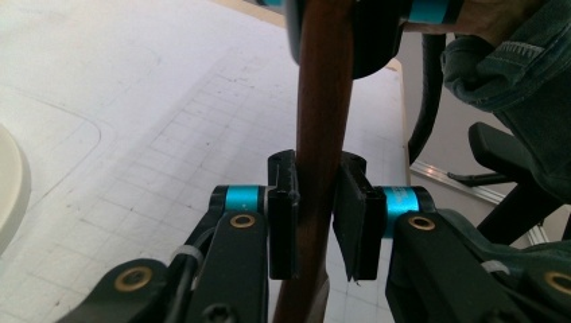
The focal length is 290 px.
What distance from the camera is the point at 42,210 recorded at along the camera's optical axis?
7.64 inches

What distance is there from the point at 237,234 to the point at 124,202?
0.18m

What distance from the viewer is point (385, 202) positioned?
0.240 ft

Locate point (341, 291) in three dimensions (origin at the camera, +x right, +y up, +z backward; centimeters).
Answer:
(4.0, -9.4, -21.0)

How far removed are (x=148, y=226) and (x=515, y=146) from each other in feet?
1.51

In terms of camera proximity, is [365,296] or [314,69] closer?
[314,69]

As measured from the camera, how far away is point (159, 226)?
0.21 metres

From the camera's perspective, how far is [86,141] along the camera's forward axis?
239 millimetres

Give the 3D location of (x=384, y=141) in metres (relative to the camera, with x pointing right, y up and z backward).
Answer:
(0.117, 0.023, -0.345)

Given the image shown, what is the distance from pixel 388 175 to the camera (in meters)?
0.31

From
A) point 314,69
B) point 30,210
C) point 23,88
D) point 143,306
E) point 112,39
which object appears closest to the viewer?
point 143,306

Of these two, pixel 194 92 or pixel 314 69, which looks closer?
pixel 314 69

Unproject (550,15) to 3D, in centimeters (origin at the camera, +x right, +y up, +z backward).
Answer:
(18.6, 10.3, -20.5)

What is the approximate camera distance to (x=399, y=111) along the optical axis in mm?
406

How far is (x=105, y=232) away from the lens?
19.6cm

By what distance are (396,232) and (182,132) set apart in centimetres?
24.2

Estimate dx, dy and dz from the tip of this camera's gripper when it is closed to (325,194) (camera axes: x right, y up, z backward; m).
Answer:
(0.003, -0.003, 0.023)

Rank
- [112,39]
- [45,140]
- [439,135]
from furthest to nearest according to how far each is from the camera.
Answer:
1. [439,135]
2. [112,39]
3. [45,140]

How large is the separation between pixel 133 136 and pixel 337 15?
0.23 m

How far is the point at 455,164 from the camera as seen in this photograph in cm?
147.3

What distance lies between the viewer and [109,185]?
0.22 m

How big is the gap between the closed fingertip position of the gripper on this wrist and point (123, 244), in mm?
150

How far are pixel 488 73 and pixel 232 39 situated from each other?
1.041ft

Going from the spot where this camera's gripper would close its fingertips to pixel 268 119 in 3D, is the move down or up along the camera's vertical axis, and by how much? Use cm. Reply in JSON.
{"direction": "up", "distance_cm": 5.3}

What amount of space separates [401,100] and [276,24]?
0.25 meters

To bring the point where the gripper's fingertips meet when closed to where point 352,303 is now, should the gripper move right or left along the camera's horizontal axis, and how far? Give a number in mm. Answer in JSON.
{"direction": "right", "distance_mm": 37}
